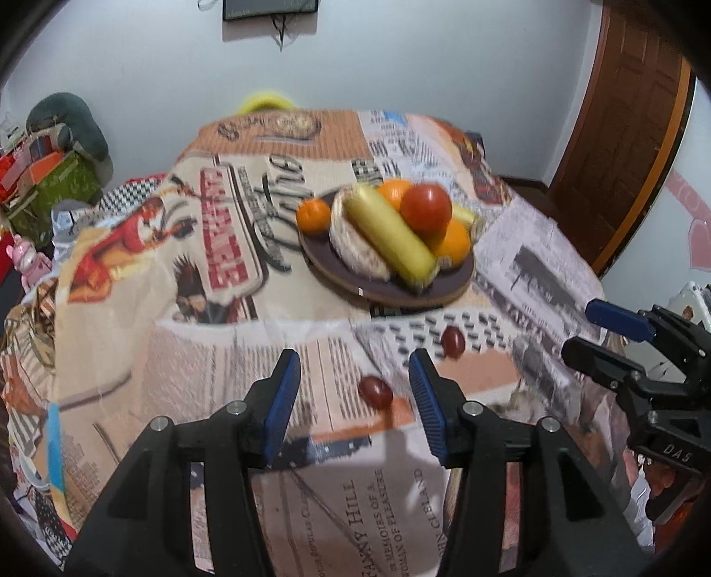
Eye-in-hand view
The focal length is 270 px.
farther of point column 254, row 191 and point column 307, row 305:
point column 254, row 191
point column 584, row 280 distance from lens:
314 mm
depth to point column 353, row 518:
124 mm
